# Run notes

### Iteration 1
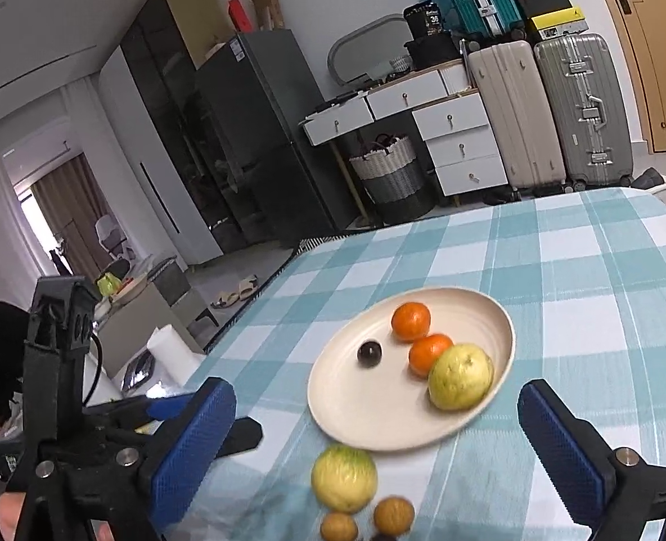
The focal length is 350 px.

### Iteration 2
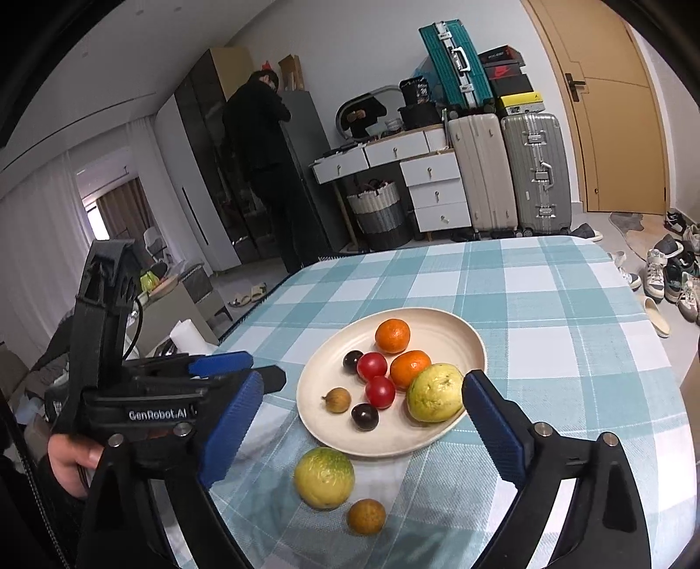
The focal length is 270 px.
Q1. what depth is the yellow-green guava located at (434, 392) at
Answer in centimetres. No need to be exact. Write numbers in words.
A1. Twenty-one centimetres

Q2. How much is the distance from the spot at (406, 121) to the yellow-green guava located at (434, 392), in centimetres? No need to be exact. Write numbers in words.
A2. One hundred eighty-two centimetres

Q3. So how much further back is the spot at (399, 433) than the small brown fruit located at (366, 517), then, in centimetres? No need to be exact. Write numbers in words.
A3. Eight centimetres

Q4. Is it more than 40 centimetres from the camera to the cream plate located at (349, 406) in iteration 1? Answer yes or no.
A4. No

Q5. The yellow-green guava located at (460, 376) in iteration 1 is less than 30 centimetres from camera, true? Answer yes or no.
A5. Yes

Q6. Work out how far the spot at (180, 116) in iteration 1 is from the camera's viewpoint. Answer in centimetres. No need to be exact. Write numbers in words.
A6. Two hundred fifty-five centimetres

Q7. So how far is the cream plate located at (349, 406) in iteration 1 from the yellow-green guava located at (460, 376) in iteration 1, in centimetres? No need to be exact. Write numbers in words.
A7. Thirteen centimetres

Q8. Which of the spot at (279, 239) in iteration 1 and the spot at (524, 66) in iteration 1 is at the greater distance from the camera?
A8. The spot at (279, 239) in iteration 1

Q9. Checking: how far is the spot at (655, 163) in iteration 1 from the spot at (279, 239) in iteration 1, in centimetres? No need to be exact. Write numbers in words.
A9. Two hundred sixty-nine centimetres

